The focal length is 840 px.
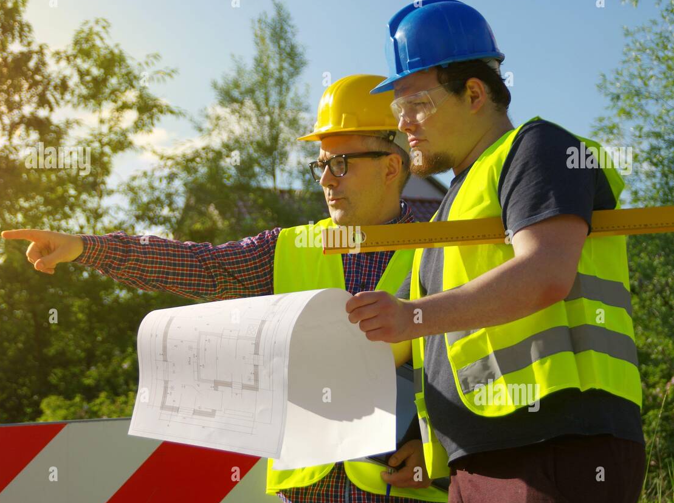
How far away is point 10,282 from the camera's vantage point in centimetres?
1172

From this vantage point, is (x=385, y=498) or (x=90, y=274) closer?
(x=385, y=498)

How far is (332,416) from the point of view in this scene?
214cm

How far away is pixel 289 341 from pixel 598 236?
790 mm

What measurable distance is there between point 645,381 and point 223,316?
22.7 ft

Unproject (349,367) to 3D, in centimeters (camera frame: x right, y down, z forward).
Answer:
(3, 30, 220)

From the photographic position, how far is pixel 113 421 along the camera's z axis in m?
3.40

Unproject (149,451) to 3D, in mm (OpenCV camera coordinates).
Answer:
(-764, 815, 3394)

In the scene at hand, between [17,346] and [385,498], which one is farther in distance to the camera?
[17,346]

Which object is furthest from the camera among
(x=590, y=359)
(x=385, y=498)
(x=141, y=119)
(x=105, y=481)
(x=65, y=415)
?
(x=141, y=119)

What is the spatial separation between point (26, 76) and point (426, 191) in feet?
63.4

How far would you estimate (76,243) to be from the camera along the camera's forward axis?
9.43ft

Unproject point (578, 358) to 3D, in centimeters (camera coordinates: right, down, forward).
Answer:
(55, 24, 192)

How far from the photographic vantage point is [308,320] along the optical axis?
2.16 metres

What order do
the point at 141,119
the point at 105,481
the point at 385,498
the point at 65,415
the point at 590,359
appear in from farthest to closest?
the point at 141,119, the point at 65,415, the point at 105,481, the point at 385,498, the point at 590,359

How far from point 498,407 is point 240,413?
67cm

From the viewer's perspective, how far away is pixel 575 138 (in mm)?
2009

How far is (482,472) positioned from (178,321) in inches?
39.2

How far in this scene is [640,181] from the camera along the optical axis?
8046mm

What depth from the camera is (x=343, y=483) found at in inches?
113

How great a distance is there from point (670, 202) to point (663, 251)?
47 centimetres

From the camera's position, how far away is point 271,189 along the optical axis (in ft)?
56.4

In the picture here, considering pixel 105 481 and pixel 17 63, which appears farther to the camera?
pixel 17 63
